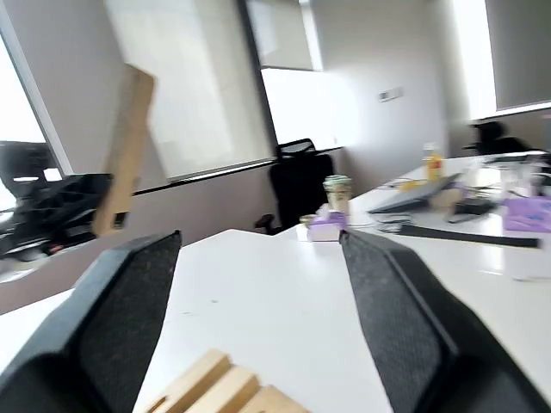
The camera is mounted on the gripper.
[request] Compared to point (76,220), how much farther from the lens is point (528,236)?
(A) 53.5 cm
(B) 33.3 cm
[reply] (B)
